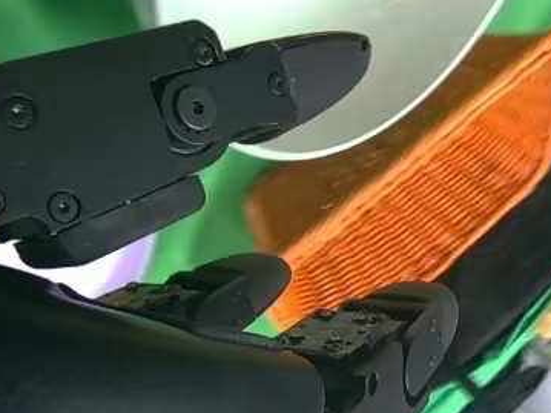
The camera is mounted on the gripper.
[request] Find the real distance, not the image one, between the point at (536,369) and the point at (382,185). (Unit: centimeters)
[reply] 87.5 centimeters.
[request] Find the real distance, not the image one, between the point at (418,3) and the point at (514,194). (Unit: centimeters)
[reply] 27.2 centimeters.
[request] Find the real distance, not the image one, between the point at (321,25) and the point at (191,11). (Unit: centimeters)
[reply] 7.3 centimeters.
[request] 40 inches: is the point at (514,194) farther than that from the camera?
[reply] No.
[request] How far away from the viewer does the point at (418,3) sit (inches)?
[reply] 12.1 inches.
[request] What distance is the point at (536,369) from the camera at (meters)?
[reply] 1.058 meters.
